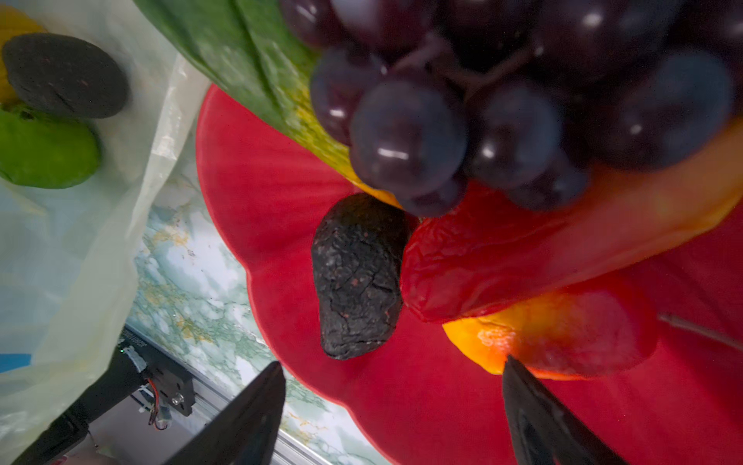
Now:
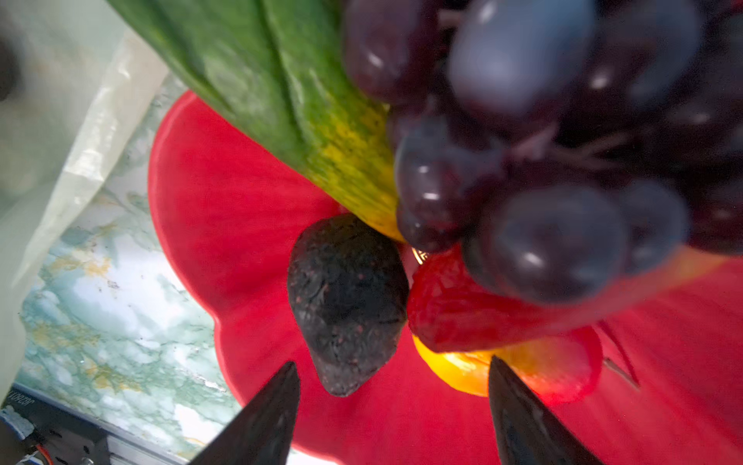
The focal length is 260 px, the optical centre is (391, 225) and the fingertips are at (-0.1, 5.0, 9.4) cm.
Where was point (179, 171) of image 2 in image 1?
[216, 147]
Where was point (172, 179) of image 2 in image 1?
[212, 154]
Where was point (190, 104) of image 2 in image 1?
[216, 89]
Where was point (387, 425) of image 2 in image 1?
[393, 386]
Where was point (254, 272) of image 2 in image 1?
[280, 235]
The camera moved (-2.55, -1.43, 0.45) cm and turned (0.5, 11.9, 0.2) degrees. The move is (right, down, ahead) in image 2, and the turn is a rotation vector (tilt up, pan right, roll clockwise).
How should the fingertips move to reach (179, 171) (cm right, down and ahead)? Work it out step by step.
In image 1: (216, 147)
Lens distortion: small
With the camera's turn undone = (216, 147) rotated by (-0.5, -11.9, -0.2) degrees = (124, 136)
Parallax in x = 124 − 179 = -55 px
Pixels from centre = 124 − 391 = -267 px
Depth = (focal length × move right − pixels from centre × move ahead) / parallax = (260 × (-2.55) − (-267) × 0.45) / (-55) = (-663 − (-120.15)) / (-55) = -542.85 / (-55) = 9.9 cm
Right of the camera ≈ -8.1 cm
Down from the camera ≈ -1.9 cm
Offset = (right, down, depth) − fingertips = (-8.1, -1.9, 9.9) − (-0.1, 5.0, 9.4) = (-8.0, -6.9, 0.5) cm
If I closed now, would that point be between the fingertips? no
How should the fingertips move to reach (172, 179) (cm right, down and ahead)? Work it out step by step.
In image 1: (212, 154)
Lens distortion: small
With the camera's turn undone = (212, 154) rotated by (-0.5, -11.9, -0.2) degrees = (118, 144)
Parallax in x = 118 − 172 = -54 px
Pixels from centre = 118 − 391 = -273 px
Depth = (focal length × move right − pixels from centre × move ahead) / parallax = (260 × (-2.55) − (-273) × 0.45) / (-54) = (-663 − (-122.85)) / (-54) = -540.15 / (-54) = 10.0 cm
Right of the camera = (x − centre x) × depth / focal length = (172 − 391) × 10.0 / 260 = -8.4 cm
Down from the camera = (y − centre y) × depth / focal length = (179 − 225) × 10.0 / 260 = -1.8 cm
Offset = (right, down, depth) − fingertips = (-8.4, -1.8, 10.0) − (-0.1, 5.0, 9.4) = (-8.3, -6.8, 0.6) cm
If I closed now, would that point be between the fingertips? no
